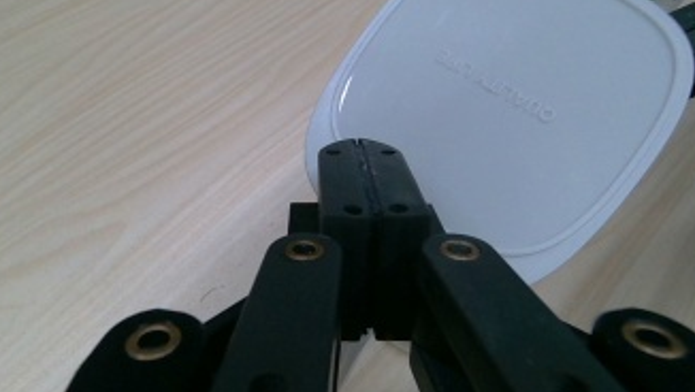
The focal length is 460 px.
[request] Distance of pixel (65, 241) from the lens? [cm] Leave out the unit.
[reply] 22.2
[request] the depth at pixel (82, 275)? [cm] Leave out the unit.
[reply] 21.4
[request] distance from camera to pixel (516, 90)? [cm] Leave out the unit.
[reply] 10.5
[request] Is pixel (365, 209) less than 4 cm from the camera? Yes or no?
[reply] no
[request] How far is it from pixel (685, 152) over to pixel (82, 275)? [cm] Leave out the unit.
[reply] 34.2
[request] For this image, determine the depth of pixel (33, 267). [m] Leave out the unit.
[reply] 0.214
